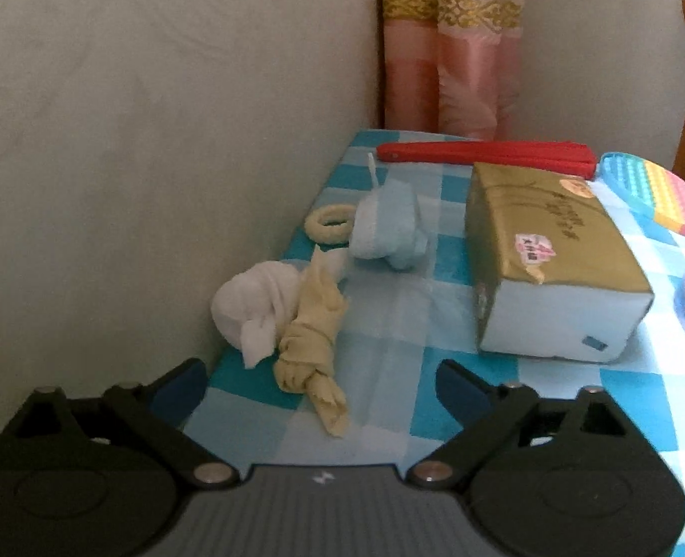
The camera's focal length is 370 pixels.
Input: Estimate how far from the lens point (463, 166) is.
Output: Around 0.385 meters.
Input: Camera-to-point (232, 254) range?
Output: Around 0.204 meters.
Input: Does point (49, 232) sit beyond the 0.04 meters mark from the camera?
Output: yes
